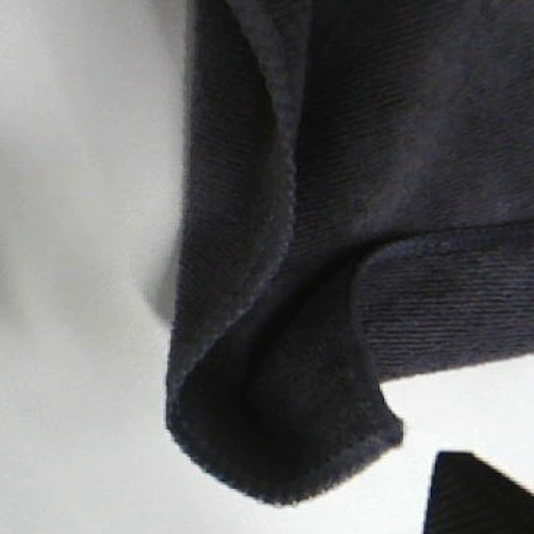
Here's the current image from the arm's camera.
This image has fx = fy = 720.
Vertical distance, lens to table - 16 centimeters.
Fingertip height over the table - 7 centimeters.
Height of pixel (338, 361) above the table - 3 centimeters.
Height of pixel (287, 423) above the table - 3 centimeters.
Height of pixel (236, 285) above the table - 2 centimeters.
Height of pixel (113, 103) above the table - 0 centimeters.
